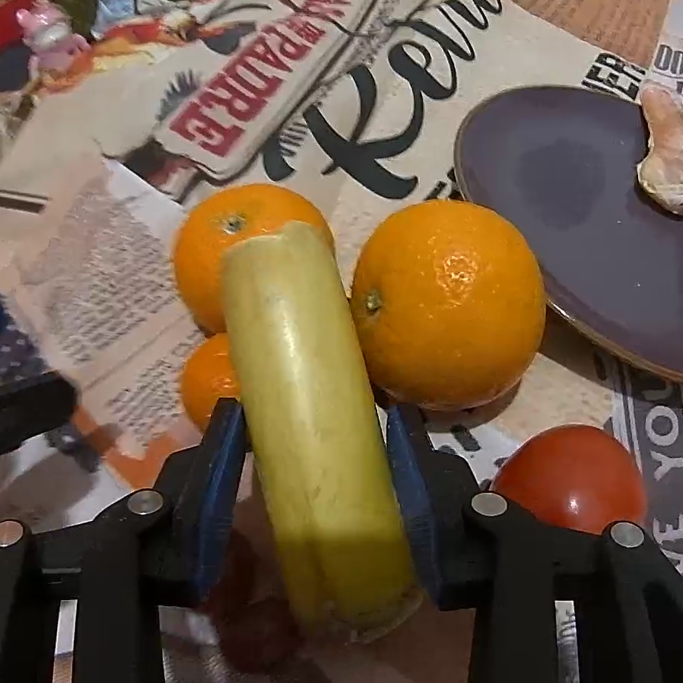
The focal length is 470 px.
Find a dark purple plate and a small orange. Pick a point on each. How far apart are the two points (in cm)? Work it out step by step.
Dark purple plate: pixel (636, 275), depth ≈ 16.8 cm
Small orange: pixel (446, 289), depth ≈ 12.2 cm
Offset in the image plane ≈ 10.5 cm
Depth offset = 16.8 - 12.2 = 4.6 cm
Straight-line distance = sqrt(offset in the image plane^2 + depth offset^2) = sqrt(10.5^2 + 4.6^2) = 11.5 cm
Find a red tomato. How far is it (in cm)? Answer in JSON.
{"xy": [576, 478], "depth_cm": 9.8}
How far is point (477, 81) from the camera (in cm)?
26.5
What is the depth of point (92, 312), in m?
0.177
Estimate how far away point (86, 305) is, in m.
0.178
